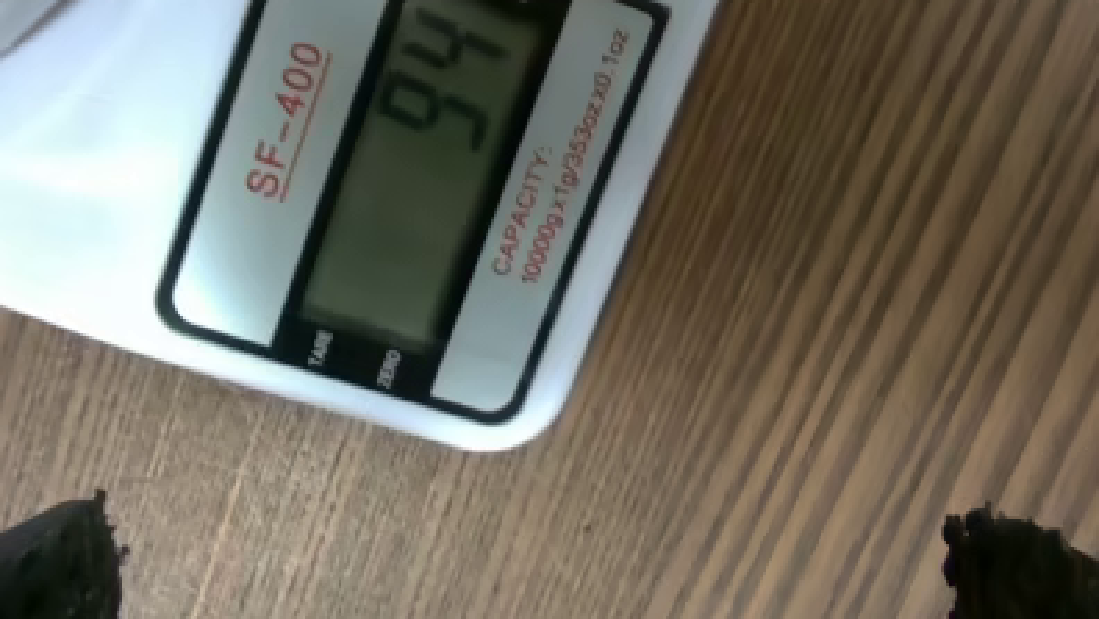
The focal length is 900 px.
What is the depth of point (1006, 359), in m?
0.158
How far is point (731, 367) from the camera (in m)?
0.156
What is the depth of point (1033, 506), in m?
0.162
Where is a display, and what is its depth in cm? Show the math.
Pixel: (459, 56)
Edges: (369, 334), (480, 0)
Span in pixels = sqrt((480 - 369)^2 + (334 - 0)^2) = 352 px
Real span: about 5.1 cm
Distance from the camera = focal length * real span / span in pixels = 900 * 5.1 / 352 = 13.0 cm
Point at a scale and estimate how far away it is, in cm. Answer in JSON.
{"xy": [328, 9], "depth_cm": 12.4}
